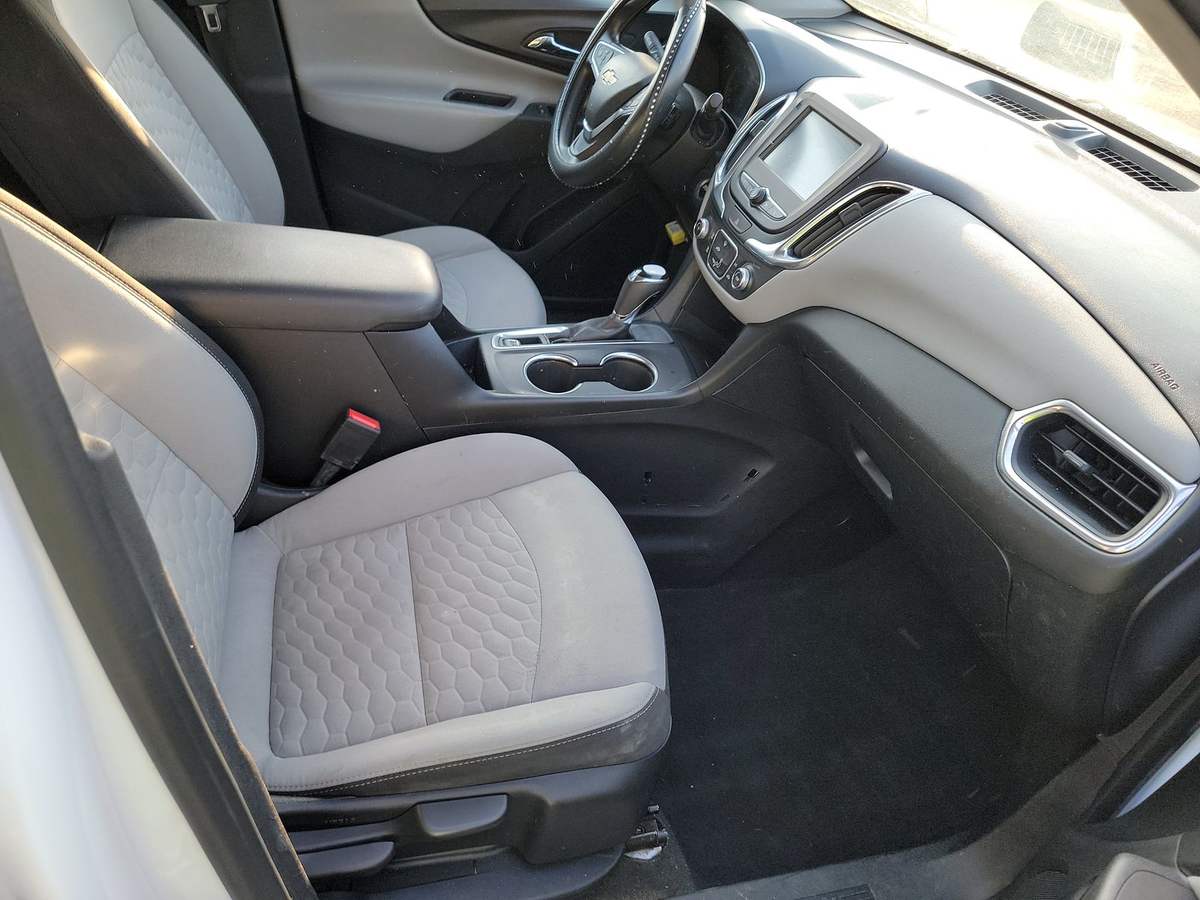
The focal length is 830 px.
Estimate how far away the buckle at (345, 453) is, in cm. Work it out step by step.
Edge pixels: (367, 415), (321, 488)
True size ≈ 11.0 cm
Size in pixels = √((367 − 321)² + (488 − 415)²) = 86 px
Distance from the camera = focal length × true size / size in pixels = 830 × 11.0 / 86 = 106.2 cm
